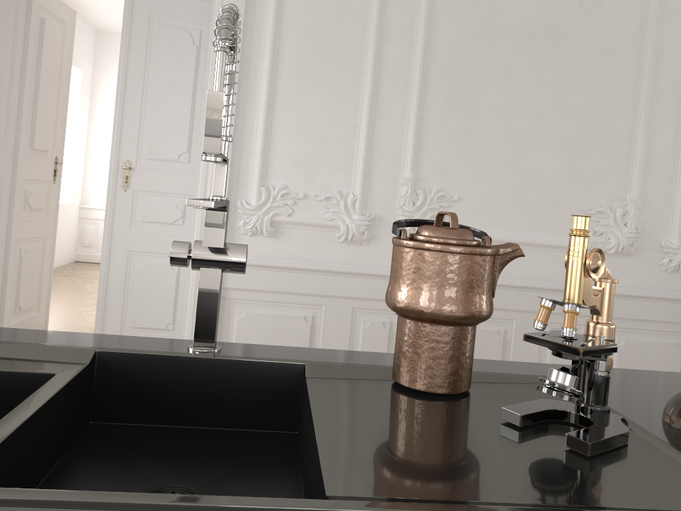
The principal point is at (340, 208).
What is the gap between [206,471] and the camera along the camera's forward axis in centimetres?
83

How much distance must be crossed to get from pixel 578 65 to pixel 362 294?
191 centimetres

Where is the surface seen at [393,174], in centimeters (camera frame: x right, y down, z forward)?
(31, -20, 347)

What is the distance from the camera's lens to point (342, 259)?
3442 millimetres

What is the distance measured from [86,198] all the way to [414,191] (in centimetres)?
627

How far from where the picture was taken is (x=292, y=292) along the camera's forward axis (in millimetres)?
3391

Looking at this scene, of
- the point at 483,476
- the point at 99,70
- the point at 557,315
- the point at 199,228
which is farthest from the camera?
the point at 99,70

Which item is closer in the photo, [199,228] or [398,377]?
[398,377]

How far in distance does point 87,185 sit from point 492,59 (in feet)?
21.6

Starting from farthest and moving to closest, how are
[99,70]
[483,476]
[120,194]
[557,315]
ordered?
[99,70] > [120,194] > [557,315] > [483,476]

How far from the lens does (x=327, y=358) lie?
3.45ft

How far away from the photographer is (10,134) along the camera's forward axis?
371 cm

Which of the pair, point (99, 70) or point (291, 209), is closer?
point (291, 209)

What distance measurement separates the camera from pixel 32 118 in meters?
3.93

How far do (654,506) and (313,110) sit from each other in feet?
9.76

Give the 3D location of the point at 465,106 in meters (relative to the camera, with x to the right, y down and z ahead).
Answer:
(0.75, -0.61, 3.51)

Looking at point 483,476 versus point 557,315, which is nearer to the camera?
point 483,476

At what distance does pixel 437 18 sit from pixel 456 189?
3.35ft

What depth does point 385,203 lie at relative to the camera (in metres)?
3.46

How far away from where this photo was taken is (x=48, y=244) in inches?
170

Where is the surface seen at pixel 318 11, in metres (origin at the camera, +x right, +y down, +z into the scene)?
(-0.13, -1.14, 3.40)

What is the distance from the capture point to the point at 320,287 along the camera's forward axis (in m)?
3.41

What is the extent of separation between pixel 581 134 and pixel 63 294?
4988 mm
